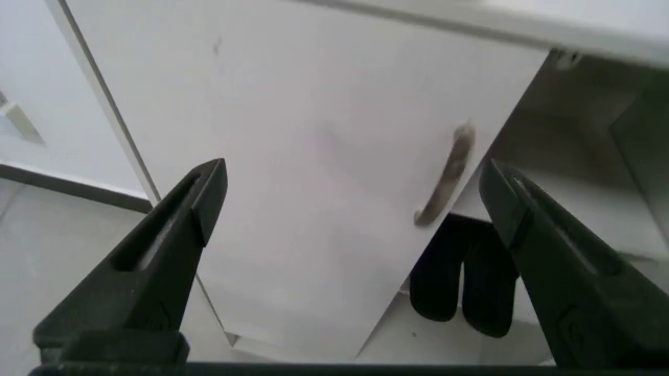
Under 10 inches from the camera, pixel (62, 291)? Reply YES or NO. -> NO
